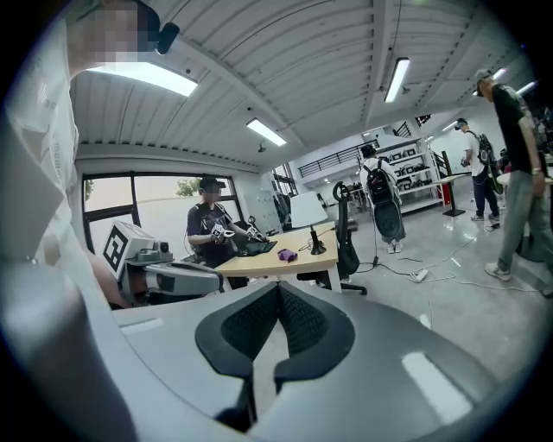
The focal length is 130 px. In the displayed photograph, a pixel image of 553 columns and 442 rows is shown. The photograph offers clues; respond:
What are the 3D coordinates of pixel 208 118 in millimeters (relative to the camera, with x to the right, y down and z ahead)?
(-1152, -1656, 1710)

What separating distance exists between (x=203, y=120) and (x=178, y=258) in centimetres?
256.1

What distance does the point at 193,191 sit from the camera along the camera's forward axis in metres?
2.769

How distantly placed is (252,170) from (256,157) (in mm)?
530

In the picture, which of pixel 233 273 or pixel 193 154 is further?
pixel 193 154

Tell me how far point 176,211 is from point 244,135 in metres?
2.188

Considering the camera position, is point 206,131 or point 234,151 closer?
point 206,131

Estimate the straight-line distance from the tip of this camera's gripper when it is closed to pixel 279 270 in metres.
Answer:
0.697

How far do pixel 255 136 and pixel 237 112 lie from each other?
3.104 ft

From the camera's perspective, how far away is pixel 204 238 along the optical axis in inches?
39.24

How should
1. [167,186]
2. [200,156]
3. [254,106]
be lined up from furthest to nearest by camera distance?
1. [200,156]
2. [167,186]
3. [254,106]

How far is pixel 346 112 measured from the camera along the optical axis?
246.3 cm

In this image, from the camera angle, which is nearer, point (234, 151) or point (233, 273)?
point (233, 273)

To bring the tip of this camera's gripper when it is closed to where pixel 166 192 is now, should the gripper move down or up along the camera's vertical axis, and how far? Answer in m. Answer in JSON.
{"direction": "up", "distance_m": 0.589}

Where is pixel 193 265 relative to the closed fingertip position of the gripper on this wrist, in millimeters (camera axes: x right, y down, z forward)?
(-135, 26, 82)

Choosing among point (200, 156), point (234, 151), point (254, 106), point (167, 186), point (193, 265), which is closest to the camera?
point (193, 265)

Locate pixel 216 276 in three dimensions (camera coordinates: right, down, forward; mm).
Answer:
(-85, 81, 161)

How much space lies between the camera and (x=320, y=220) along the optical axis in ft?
2.144

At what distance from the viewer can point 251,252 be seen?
1.112 m

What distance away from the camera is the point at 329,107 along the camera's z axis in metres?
2.156

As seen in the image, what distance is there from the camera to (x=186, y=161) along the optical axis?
237.0 centimetres

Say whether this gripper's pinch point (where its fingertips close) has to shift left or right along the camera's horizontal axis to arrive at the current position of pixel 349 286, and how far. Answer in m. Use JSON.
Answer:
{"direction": "right", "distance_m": 0.738}

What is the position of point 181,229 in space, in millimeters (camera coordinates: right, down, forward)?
(-1990, 232, 2347)

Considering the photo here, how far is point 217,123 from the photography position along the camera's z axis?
6.266 ft

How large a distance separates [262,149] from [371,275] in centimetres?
299.0

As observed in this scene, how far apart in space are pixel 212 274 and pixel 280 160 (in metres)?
4.631

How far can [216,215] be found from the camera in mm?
1195
